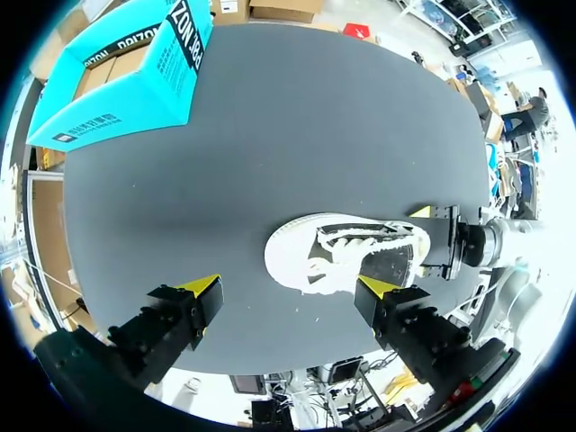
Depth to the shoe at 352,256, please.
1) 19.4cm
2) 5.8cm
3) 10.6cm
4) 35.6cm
1
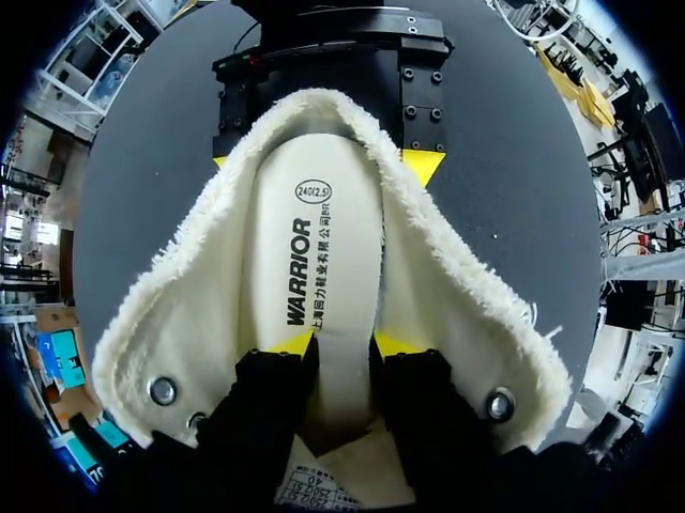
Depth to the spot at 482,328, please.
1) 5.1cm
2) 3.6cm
1
